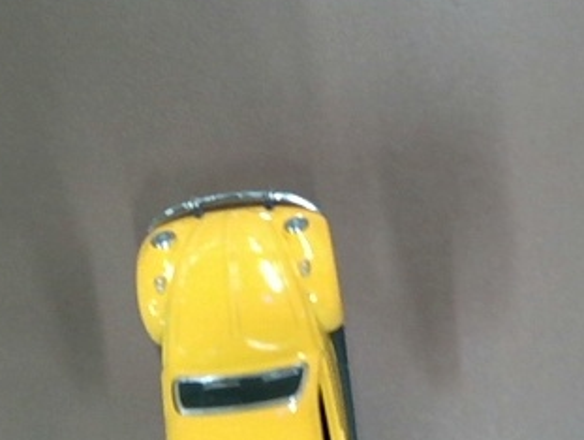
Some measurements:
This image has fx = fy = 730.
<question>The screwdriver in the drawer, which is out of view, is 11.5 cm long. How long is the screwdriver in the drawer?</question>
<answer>The screwdriver in the drawer is 11.5 cm long.</answer>
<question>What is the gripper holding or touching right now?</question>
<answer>No gripper can be seen in the photo, so I can't tell whether it is holding or touching anything.</answer>
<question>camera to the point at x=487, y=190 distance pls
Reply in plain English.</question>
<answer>Looks like 180 mm.</answer>
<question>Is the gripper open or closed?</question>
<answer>I can't tell, because no part of the gripper is visible in the photo.</answer>
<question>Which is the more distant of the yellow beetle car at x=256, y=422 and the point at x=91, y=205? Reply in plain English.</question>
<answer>I'd go with the point at x=91, y=205.</answer>
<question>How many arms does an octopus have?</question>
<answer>An octopus has eight arms.</answer>
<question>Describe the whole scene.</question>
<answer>A yellow toy car with a rounded body and a silver bumper is seen from above on a plain grey-brown surface. Part of the car is cut off by the bottom edge of the photo. Soft, dark shadows fall on the surface on both sides of it.</answer>
